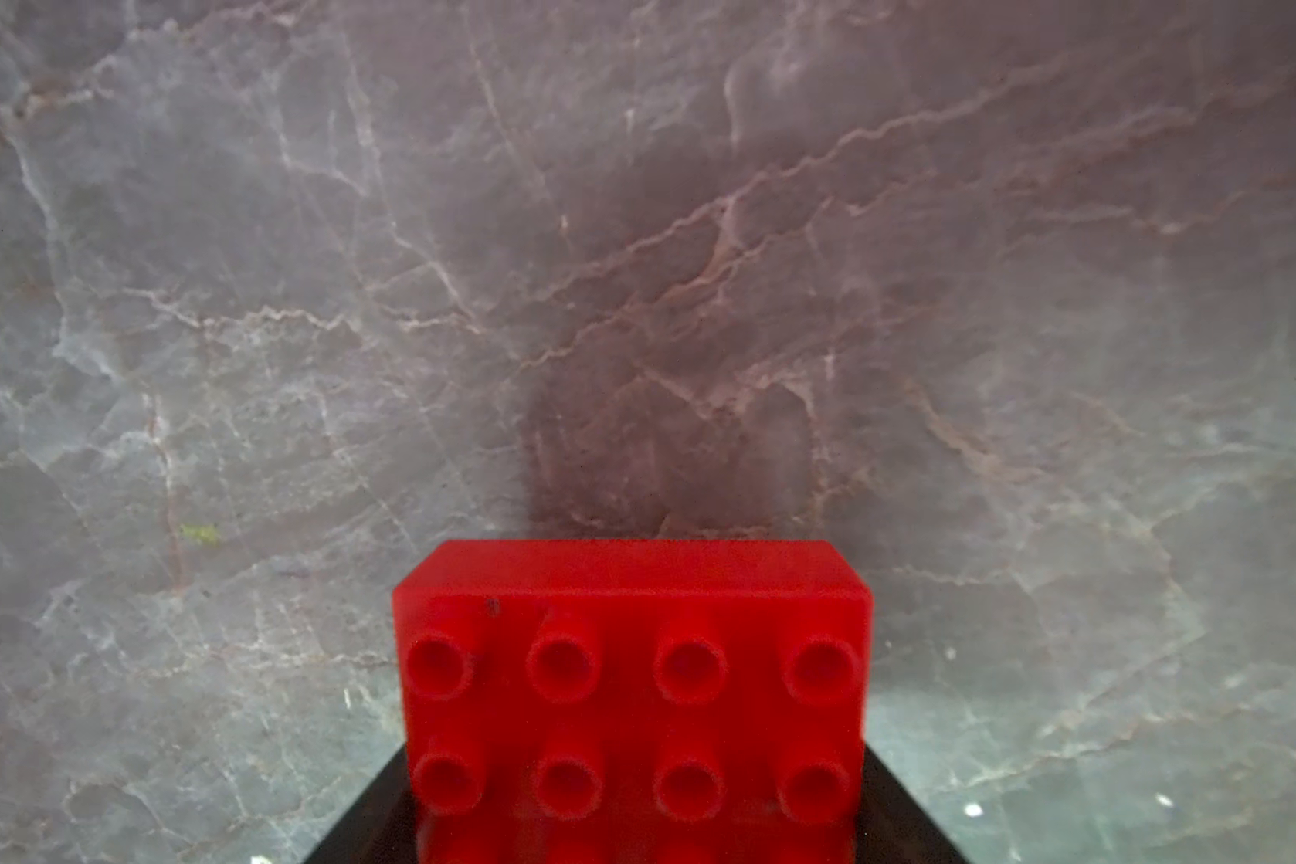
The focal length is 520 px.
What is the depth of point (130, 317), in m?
0.11
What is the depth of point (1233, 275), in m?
0.09
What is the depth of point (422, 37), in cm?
9.3
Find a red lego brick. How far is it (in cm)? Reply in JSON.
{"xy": [637, 683], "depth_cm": 7.1}
